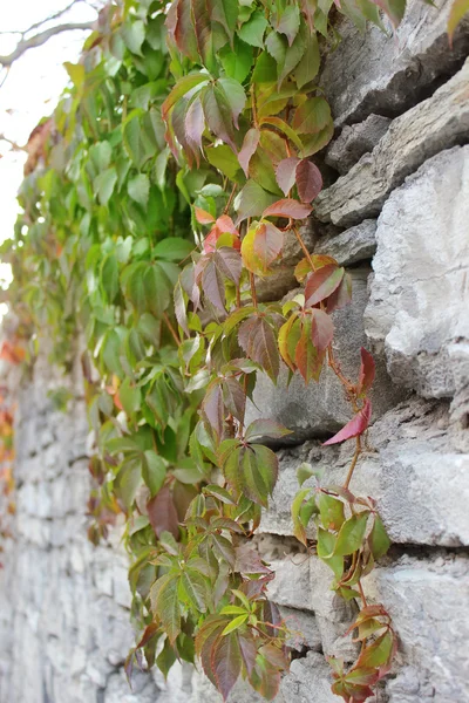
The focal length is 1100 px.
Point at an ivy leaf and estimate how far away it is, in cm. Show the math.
Location: (226, 662)
Opposite edges: (224, 700), (228, 634)
Span in the image = √((228 − 224)² + (700 − 634)²) = 66 px
Actual span ≈ 7.1 cm
Distance = focal length × actual span / span in the image = 1100 × 7.1 / 66 = 118.3 cm
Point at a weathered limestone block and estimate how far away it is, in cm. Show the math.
Location: (328, 390)
Opposite edges: (287, 427), (367, 268)
Span in the image = √((367 − 287)² + (427 − 268)²) = 178 px
Actual span ≈ 20.5 cm
Distance = focal length × actual span / span in the image = 1100 × 20.5 / 178 = 126.7 cm
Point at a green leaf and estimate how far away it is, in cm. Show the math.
Location: (168, 605)
Opposite edges: (164, 575), (172, 643)
Span in the image = √((172 − 164)² + (643 − 575)²) = 68 px
Actual span ≈ 7.9 cm
Distance = focal length × actual span / span in the image = 1100 × 7.9 / 68 = 127.8 cm
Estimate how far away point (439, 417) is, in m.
1.13
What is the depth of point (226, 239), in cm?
125.4
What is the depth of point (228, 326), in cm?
123.4
